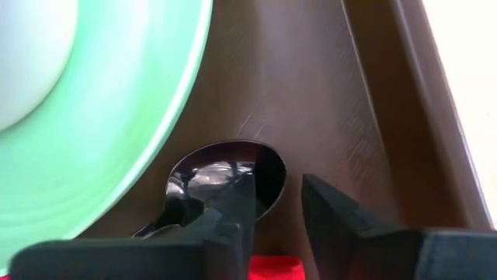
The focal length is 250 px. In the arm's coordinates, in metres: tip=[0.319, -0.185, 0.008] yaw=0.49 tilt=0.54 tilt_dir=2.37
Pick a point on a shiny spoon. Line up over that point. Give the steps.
Shiny spoon: at (225, 175)
Spot straight below the gripper: (278, 183)
Error right in the image ~ -0.026 m
Error up in the image ~ 0.004 m
Image right, in the arm's axes = (cos(yaw), sin(yaw)) = (cos(0.49), sin(0.49)) = (0.882, 0.471)
Image up, in the arm's axes = (-sin(yaw), cos(yaw)) = (-0.471, 0.882)
Move = error right * image right + error up * image up = -0.026 * (0.882, 0.471) + 0.004 * (-0.471, 0.882) = (-0.025, -0.009) m
Target = tip + move = (0.319, -0.185) + (-0.025, -0.009) = (0.294, -0.194) m
Distance to move = sqrt((-0.025)**2 + (-0.009)**2) = 0.027 m
Lined up to begin with (within 0.02 m)? 0.027 >= 0.02, so no
